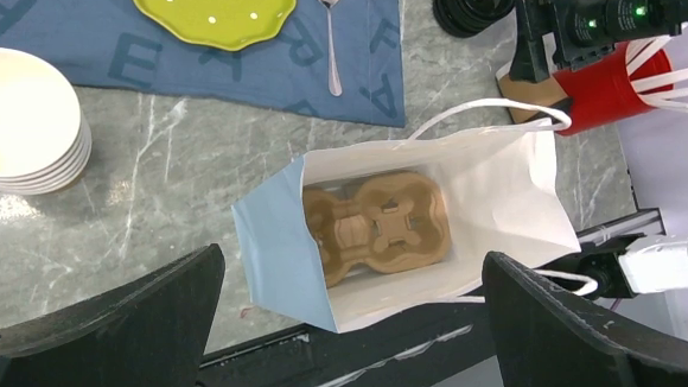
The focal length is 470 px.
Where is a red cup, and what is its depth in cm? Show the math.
Location: (602, 93)
Edge pixels: (571, 97), (671, 67)
Apparent size = sqrt((671 - 571)**2 + (97 - 67)**2) = 104 px
True size ~ 14.2 cm
Distance = focal length * true size / apparent size = 470 * 14.2 / 104 = 64.2 cm
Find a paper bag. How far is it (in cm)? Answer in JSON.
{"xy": [494, 173], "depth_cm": 42.6}
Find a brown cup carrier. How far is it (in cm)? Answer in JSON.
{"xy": [390, 229], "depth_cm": 52.8}
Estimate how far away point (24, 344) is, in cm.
7.2
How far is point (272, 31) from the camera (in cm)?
54.0
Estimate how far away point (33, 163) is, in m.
0.308
